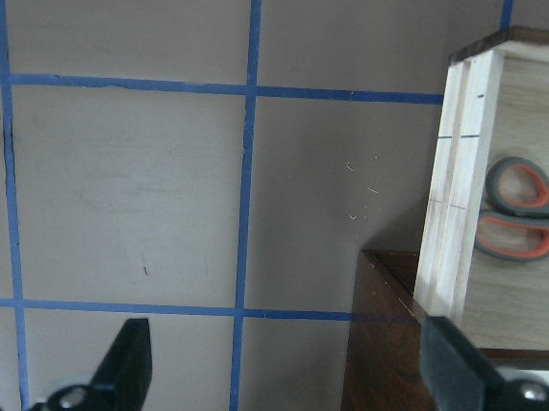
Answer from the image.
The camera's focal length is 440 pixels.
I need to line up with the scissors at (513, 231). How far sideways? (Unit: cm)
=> 20.8 centimeters to the right.
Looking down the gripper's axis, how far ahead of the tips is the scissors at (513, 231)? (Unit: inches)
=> 8.3 inches.
